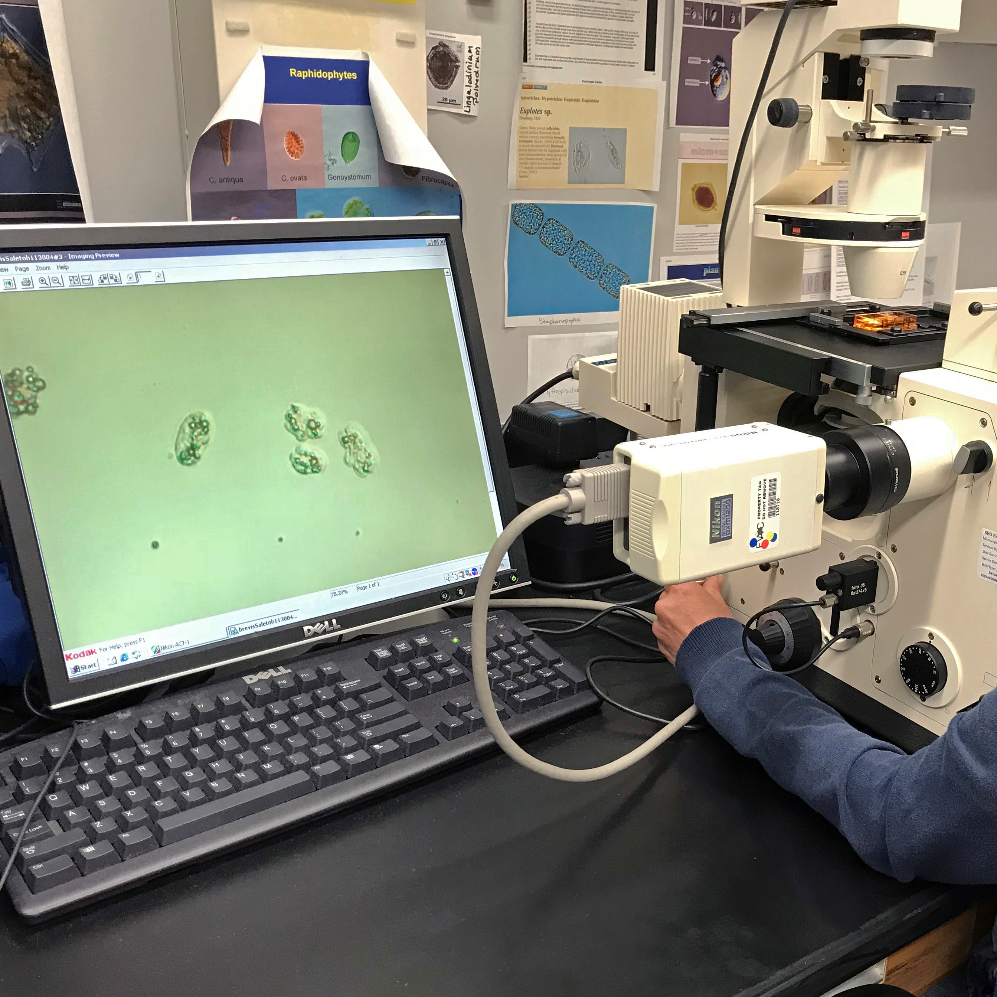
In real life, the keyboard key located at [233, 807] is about 11 cm long.
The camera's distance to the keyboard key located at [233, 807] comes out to 97 cm.
